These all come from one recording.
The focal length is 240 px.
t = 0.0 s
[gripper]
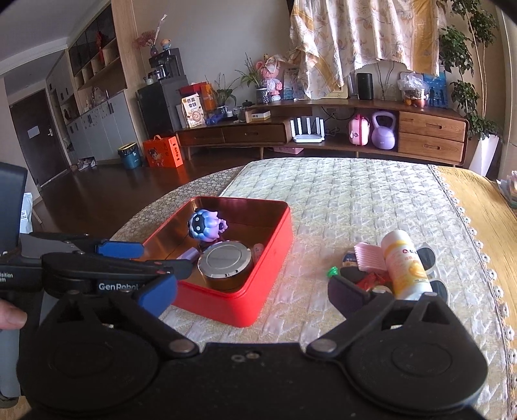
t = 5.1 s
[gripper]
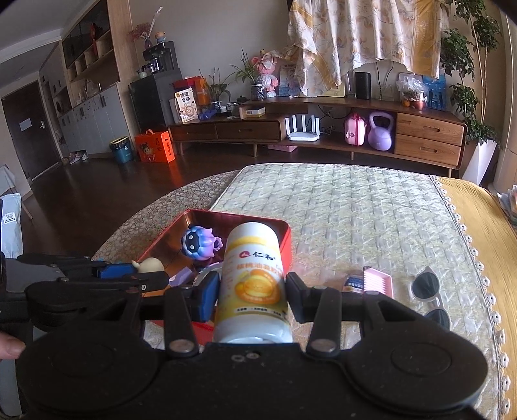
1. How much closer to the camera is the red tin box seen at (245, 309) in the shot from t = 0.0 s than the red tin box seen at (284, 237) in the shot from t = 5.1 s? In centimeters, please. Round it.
6 cm
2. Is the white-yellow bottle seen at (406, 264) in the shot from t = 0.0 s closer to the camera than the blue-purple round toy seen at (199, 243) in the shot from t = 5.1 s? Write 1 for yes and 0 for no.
1
